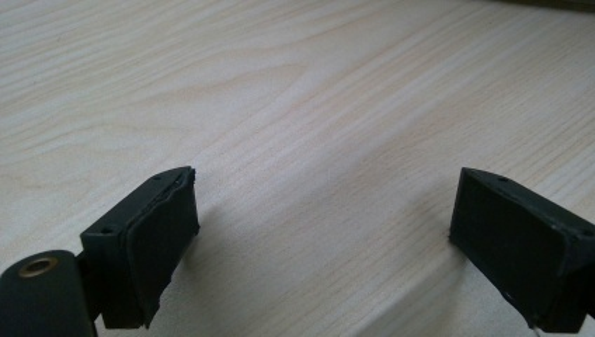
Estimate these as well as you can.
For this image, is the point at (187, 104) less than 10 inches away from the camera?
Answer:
yes
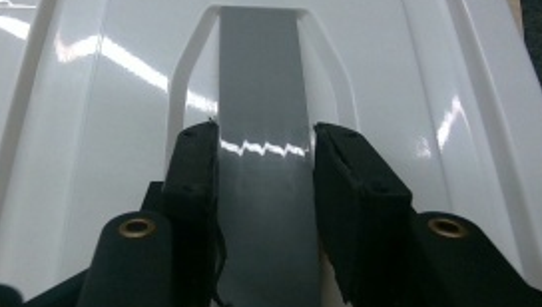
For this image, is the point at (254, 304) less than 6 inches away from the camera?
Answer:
yes
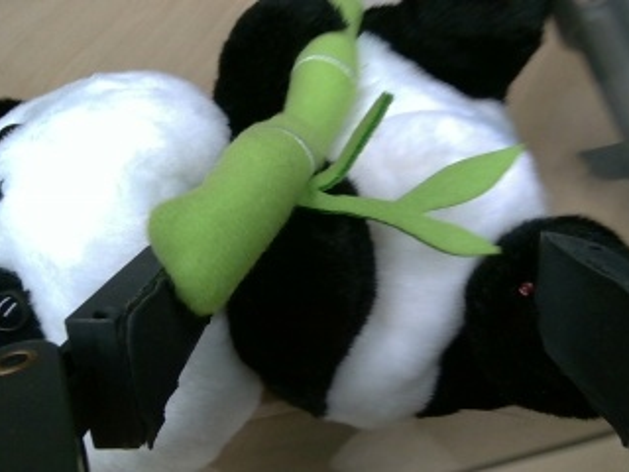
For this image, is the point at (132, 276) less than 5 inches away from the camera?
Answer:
yes
